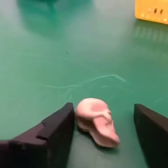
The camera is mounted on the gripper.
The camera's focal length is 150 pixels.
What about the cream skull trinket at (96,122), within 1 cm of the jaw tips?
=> Nope.
